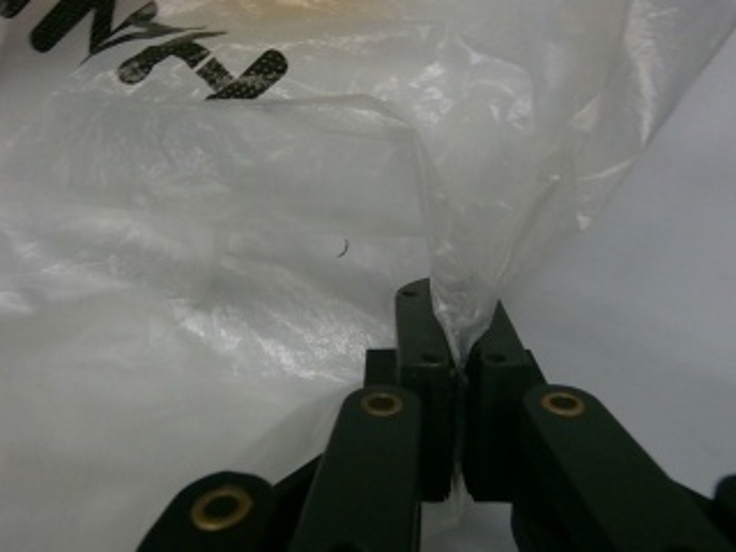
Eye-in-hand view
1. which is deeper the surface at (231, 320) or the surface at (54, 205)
surface at (54, 205)
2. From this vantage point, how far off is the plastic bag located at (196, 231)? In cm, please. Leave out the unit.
14.0
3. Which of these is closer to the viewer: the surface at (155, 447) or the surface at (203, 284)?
surface at (155, 447)
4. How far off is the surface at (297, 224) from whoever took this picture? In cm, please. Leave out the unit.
13.8
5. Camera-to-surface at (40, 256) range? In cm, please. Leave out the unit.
13.8
